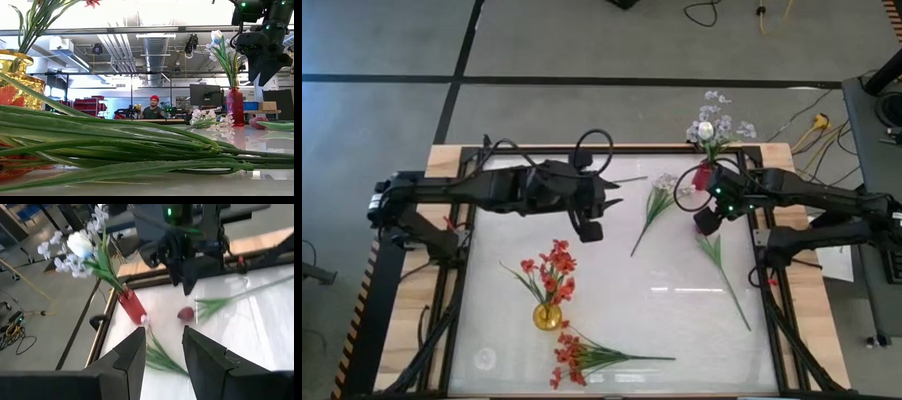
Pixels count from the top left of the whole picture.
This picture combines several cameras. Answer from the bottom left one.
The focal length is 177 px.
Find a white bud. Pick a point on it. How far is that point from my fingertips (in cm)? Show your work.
Where the fingertips would meet: pixel (164, 334), depth ≈ 11.0 cm
White bud: pixel (79, 244), depth ≈ 31.1 cm
Ahead = object depth − fingertip depth = 31.1 − 11.0 = 20.1 cm
Right of the fingertips ≈ -13.2 cm
Down from the fingertips ≈ -12.5 cm
Distance = √(ahead² + right² + down²) = √(20.1² + (-13.2)² + (-12.5)²) = 27.1 cm
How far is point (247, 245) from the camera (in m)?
0.603
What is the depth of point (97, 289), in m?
2.267
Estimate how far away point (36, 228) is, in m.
4.957
